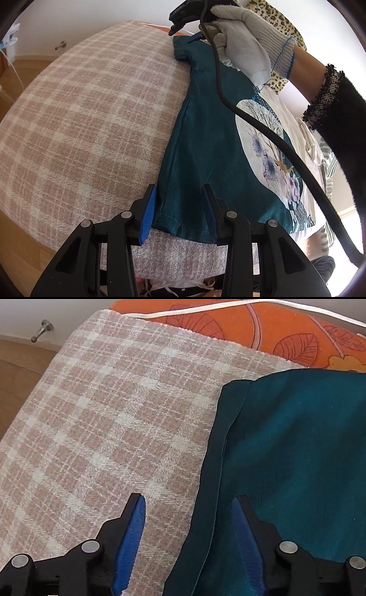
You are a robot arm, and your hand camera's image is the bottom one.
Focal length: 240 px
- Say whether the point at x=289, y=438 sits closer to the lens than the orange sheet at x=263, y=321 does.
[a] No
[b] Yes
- [b]
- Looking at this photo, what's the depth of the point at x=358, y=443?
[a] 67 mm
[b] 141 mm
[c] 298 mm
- [b]
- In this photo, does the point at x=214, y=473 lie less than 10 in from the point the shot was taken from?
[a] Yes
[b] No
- [a]
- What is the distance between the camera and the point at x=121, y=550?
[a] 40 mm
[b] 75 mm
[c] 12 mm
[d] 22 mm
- [b]
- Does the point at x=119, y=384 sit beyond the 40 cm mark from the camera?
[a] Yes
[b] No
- [b]
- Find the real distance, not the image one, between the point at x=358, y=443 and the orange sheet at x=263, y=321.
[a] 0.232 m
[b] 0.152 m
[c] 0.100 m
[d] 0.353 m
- [b]
